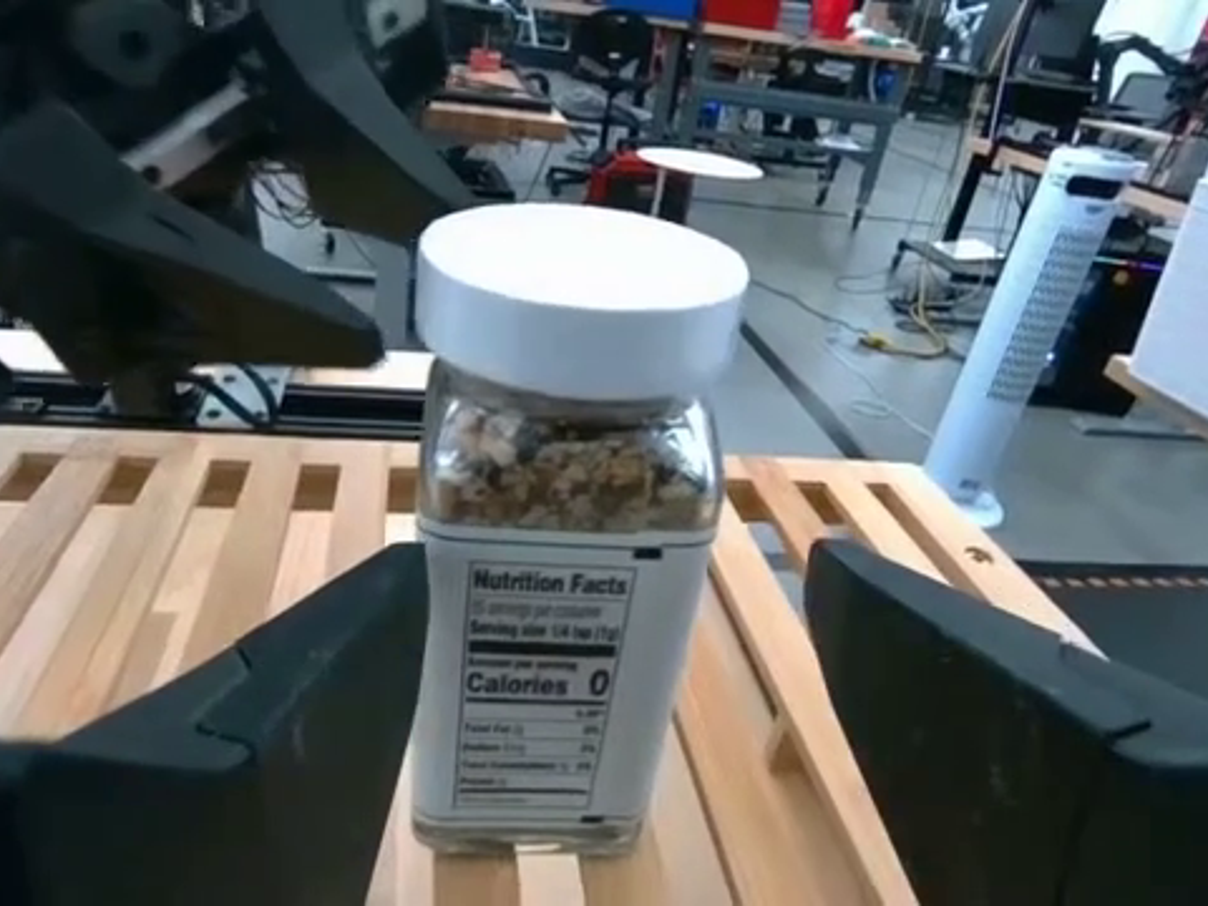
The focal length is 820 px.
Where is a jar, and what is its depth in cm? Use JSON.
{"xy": [577, 298], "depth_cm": 9.4}
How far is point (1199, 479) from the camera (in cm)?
228.5
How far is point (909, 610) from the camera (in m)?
0.082
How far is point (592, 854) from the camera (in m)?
0.139
